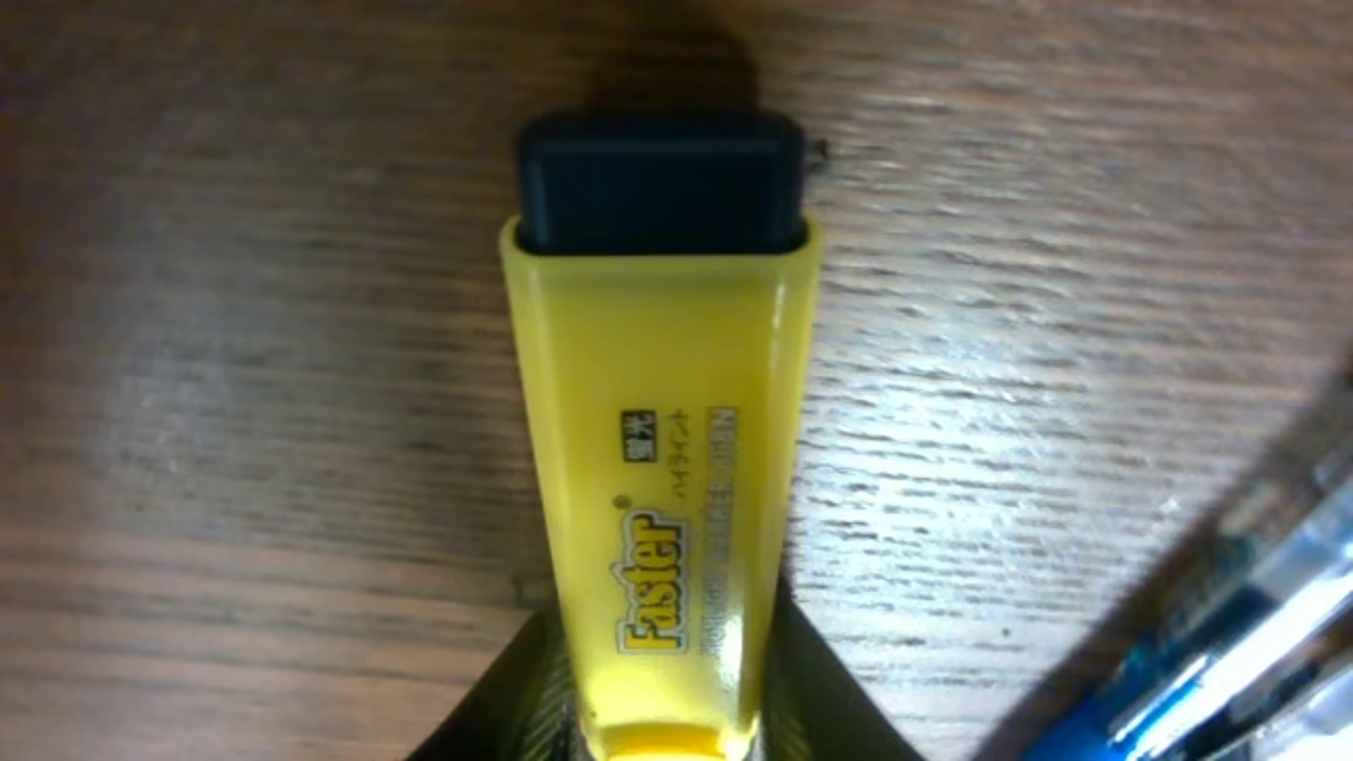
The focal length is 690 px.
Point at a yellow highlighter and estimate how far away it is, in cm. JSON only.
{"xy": [660, 242], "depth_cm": 5.5}
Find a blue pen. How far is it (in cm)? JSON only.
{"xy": [1275, 592], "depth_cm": 9.2}
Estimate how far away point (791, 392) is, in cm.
6.2
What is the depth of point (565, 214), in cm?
5.4
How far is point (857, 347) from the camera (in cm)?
7.2
